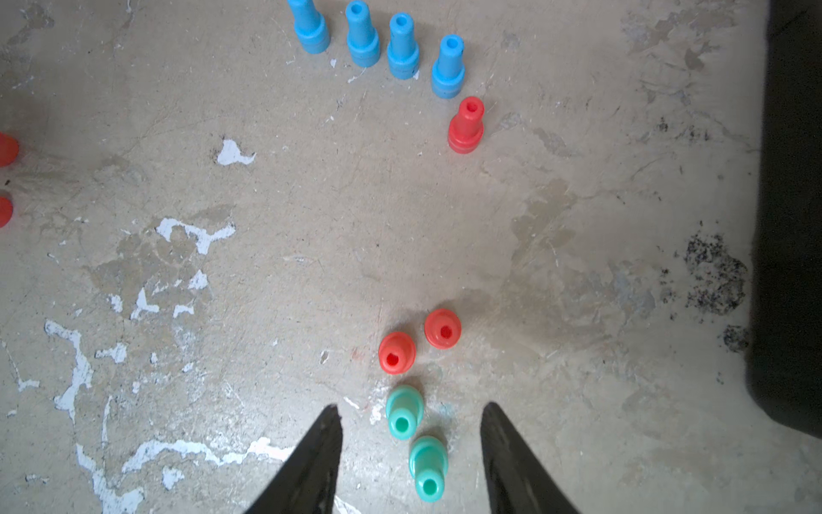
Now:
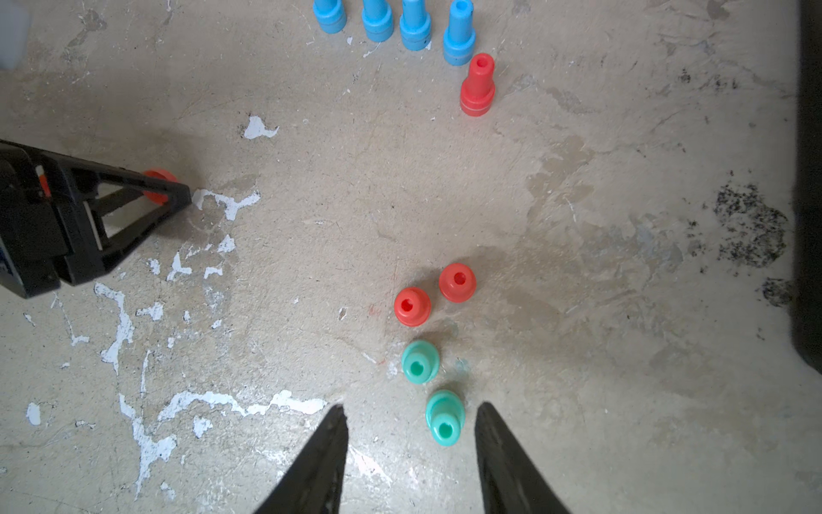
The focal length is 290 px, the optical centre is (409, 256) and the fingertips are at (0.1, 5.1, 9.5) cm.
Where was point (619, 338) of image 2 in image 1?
[595, 382]
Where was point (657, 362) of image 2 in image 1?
[629, 405]
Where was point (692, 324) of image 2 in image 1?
[661, 369]
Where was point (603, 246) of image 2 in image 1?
[582, 291]
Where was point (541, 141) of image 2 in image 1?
[527, 183]
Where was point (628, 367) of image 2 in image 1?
[603, 410]
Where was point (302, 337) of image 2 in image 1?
[282, 382]
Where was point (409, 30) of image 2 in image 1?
[397, 60]
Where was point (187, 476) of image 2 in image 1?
out of view
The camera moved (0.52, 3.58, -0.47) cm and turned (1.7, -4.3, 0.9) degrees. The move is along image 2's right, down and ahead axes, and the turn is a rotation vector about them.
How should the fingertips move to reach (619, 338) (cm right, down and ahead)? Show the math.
In image 1: (595, 382)
Lens distortion: small
Without the rotation = (595, 382) rotated by (-1.7, 4.3, -0.9) degrees = (632, 396)
Shift in y = 396 - 338 = 58 px
Pixels from centre = 396 - 256 = 140 px
Depth = (focal length * move down - pixels from centre * move ahead) / shift = (290 * 3.58 - 140 * (-0.47)) / 58 = (1038.2 - (-65.8)) / 58 = 1104 / 58 = 19.0 cm
Right of the camera ~ 13.8 cm
Down from the camera ~ 5.1 cm
Offset = (right, down, depth) - fingertips = (13.8, 5.1, 19.0) - (0.1, 5.1, 9.5) = (13.7, 0.0, 9.5) cm
Between the fingers? no
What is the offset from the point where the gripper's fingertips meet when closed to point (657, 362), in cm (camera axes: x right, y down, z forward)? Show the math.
In image 1: (629, 405)
Lens distortion: small
Without the rotation = (629, 405) rotated by (-1.7, 4.3, -0.9) degrees = (672, 422)
Shift in y = 422 - 362 = 60 px
Pixels from centre = 422 - 256 = 166 px
Depth = (focal length * move down - pixels from centre * move ahead) / shift = (290 * 3.58 - 166 * (-0.47)) / 60 = (1038.2 - (-78.02)) / 60 = 1116.22 / 60 = 18.6 cm
Right of the camera ~ 16.0 cm
Down from the camera ~ 6.4 cm
Offset = (right, down, depth) - fingertips = (16.0, 6.4, 18.6) - (0.1, 5.1, 9.5) = (15.9, 1.3, 9.1) cm
Between the fingers? no
